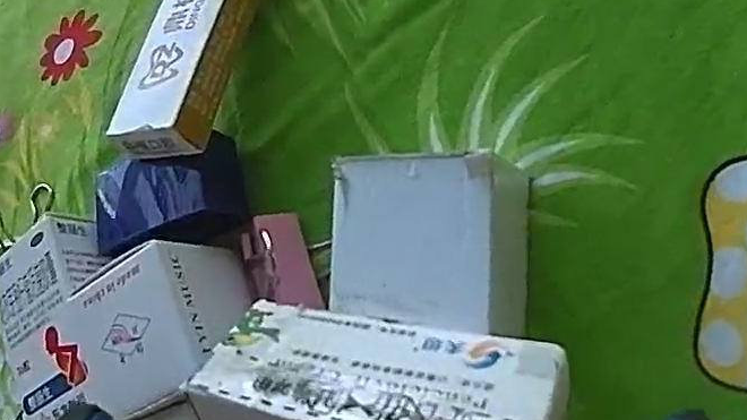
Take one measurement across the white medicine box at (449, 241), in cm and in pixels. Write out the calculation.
Physical size ≈ 4.7 cm
Edge pixels: (332, 237), (527, 245)
Apparent size = √((527 - 332)² + (245 - 237)²) = 195 px
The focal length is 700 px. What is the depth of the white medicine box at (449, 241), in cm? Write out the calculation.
Distance from the camera = focal length · physical size / apparent size = 700 · 4.7 / 195 = 16.9 cm
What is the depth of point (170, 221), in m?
0.20
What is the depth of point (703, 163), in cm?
16.2
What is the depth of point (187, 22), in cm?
20.4
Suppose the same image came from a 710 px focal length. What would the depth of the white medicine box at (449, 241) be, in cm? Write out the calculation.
Distance from the camera = focal length · physical size / apparent size = 710 · 4.7 / 195 = 17.1 cm
